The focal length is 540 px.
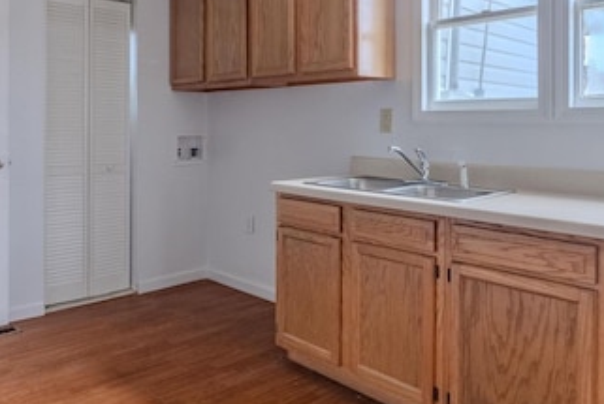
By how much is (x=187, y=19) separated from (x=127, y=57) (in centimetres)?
53

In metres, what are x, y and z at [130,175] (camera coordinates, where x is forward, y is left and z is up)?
(3.92, 1.26, 0.21)

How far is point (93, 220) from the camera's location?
149 inches

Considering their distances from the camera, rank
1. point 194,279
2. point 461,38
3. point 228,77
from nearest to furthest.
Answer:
point 461,38 < point 228,77 < point 194,279

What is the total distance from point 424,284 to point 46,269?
2597 mm

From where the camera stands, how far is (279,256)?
9.13 ft

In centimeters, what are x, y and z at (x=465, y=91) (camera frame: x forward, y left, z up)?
(277, -85, 58)

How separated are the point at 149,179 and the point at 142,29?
1.11 meters

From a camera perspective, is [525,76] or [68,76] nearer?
[525,76]

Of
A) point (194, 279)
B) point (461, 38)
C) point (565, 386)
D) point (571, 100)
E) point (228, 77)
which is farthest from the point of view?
point (194, 279)

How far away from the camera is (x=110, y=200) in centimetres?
386

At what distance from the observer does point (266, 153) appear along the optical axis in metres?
3.79

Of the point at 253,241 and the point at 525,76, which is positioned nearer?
the point at 525,76

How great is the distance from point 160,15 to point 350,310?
2.63 m

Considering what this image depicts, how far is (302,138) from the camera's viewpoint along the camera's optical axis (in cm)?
352

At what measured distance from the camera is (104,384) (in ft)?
8.54

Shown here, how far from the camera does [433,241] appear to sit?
6.97ft

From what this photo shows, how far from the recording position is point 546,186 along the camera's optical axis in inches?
94.1

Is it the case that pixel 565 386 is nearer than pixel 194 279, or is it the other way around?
pixel 565 386

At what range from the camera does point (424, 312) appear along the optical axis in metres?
2.18

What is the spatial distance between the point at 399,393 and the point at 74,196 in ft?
8.27

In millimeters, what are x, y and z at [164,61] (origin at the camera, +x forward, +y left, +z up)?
(3895, 1035, 1065)

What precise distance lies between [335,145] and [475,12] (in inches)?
44.0
